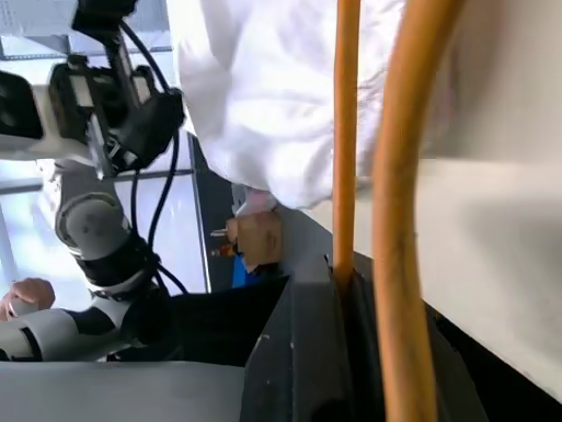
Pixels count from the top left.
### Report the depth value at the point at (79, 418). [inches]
approximately 9.3 inches

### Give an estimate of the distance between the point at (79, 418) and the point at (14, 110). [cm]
approximately 17.6 centimeters

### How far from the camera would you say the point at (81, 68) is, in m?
approximately 0.269 meters

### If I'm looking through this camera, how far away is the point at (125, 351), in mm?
approximately 428 millimeters

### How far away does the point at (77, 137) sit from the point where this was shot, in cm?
approximately 26.7 centimeters

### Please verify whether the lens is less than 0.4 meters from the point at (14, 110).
yep

